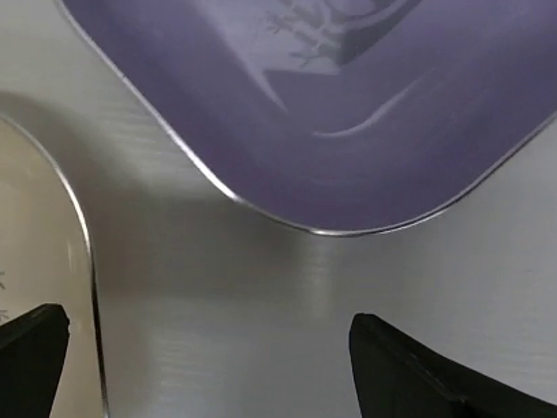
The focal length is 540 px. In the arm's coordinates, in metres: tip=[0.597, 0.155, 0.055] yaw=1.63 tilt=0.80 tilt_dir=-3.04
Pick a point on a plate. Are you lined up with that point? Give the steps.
Plate: at (346, 77)
Where the gripper would land if lowered vertically: (212, 303)
Offset right in the picture ≈ 0.041 m
Offset up in the picture ≈ 0.072 m
Picture right, in the arm's axes = (cos(yaw), sin(yaw)) = (cos(1.63), sin(1.63)) = (-0.059, 0.998)
Picture up, in the arm's axes = (-sin(yaw), cos(yaw)) = (-0.998, -0.059)
Move = offset right * picture right + offset up * picture up = 0.041 * (-0.059, 0.998) + 0.072 * (-0.998, -0.059) = (-0.074, 0.037) m
Goal = tip + move = (0.597, 0.155) + (-0.074, 0.037) = (0.523, 0.192) m
Length of the move = sqrt((-0.074)^2 + 0.037^2) = 0.083 m
Lined up (within 0.02 m)? 0.083 >= 0.02, so no
